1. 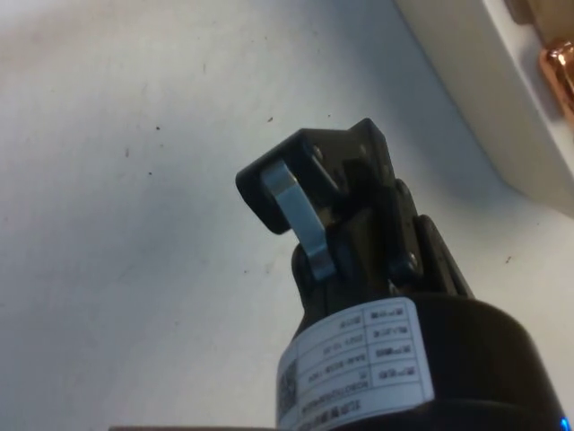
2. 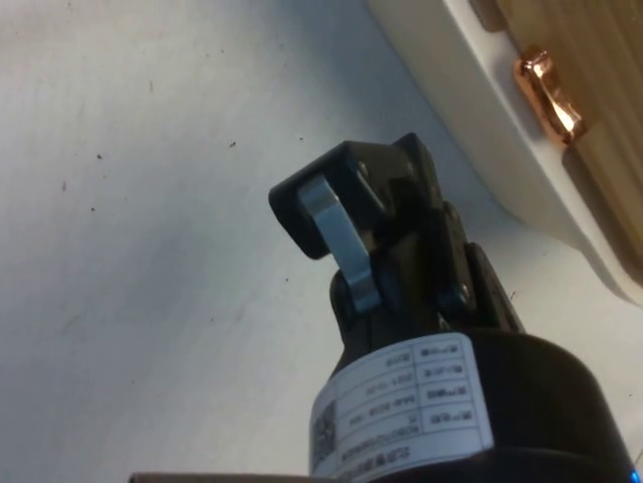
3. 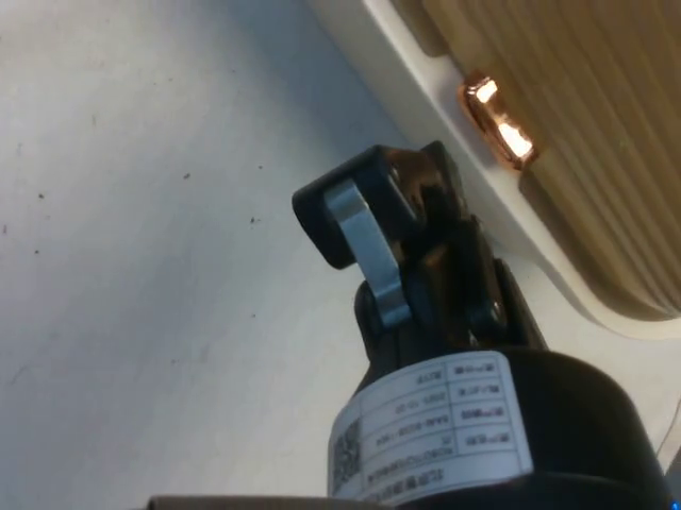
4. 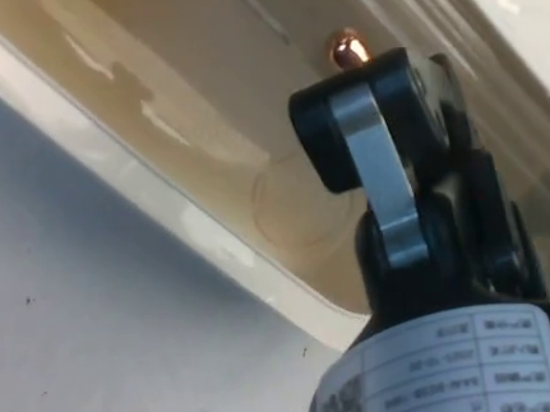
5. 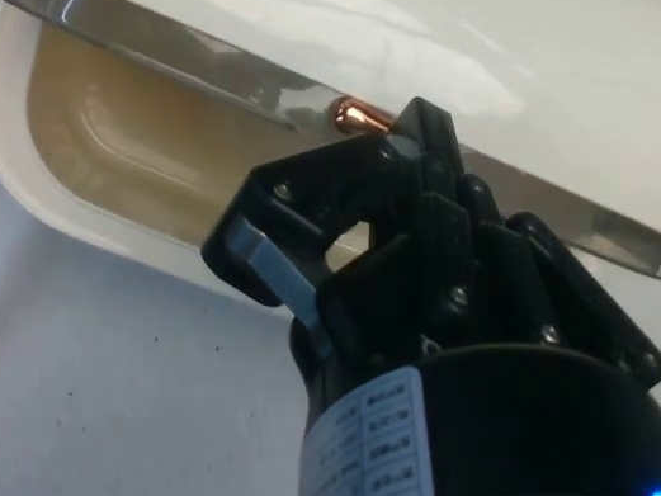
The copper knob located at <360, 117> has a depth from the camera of 28 cm.
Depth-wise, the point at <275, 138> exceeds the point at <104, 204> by 12 cm.
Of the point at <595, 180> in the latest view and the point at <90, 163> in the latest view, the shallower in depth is the point at <595, 180> in the latest view.
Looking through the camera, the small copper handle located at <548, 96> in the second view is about 24 cm away.
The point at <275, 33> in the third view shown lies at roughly 35 cm from the camera.
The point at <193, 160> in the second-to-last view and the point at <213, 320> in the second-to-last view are 11 cm apart.
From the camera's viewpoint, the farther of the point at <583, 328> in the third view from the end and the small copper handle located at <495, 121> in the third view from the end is the point at <583, 328> in the third view from the end.
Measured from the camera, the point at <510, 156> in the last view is 29 cm away.
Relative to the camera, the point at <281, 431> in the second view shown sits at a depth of 42 cm.
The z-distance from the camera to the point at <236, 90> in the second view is 35 cm.
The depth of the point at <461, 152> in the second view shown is 40 cm.
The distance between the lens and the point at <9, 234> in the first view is 34 cm.
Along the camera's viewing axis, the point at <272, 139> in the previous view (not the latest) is 52 cm out.
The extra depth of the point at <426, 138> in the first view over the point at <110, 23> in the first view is 7 cm.
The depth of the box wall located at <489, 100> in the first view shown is 32 cm.
